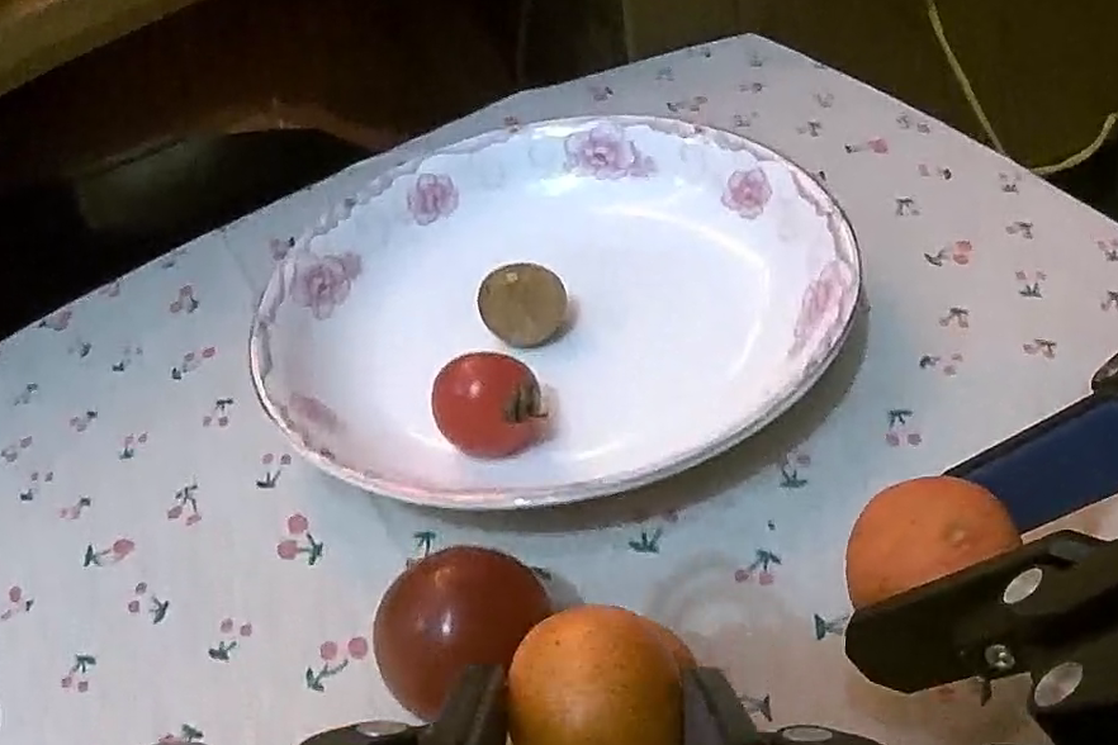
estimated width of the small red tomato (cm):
3.0
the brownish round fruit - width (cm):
2.7
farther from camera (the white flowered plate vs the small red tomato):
white flowered plate
